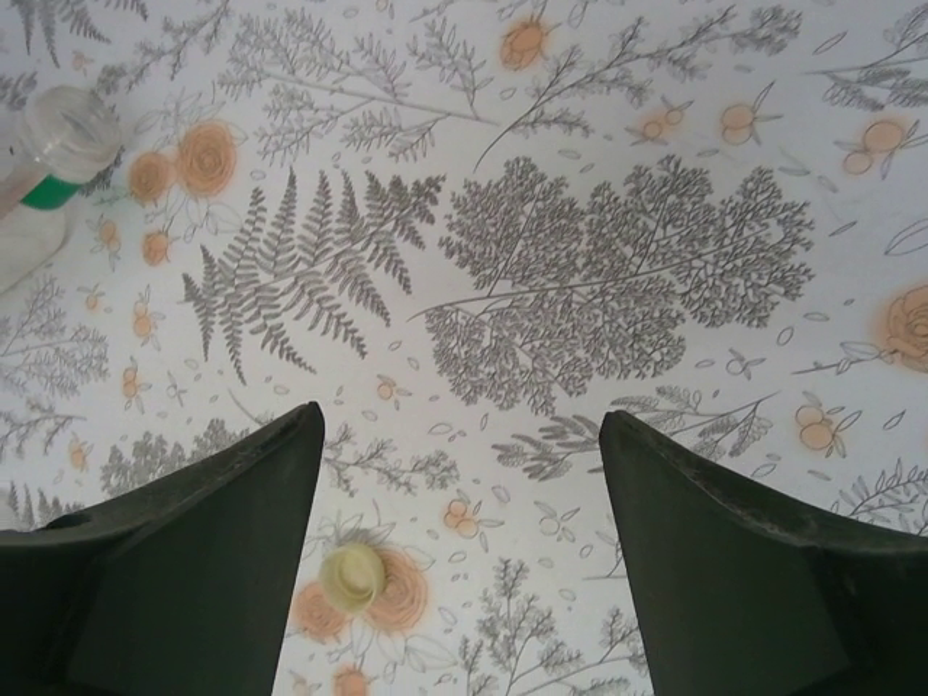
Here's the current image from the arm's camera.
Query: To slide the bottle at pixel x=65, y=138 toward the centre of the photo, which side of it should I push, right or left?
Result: left
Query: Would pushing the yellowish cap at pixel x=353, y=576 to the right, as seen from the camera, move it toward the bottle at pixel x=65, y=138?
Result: no
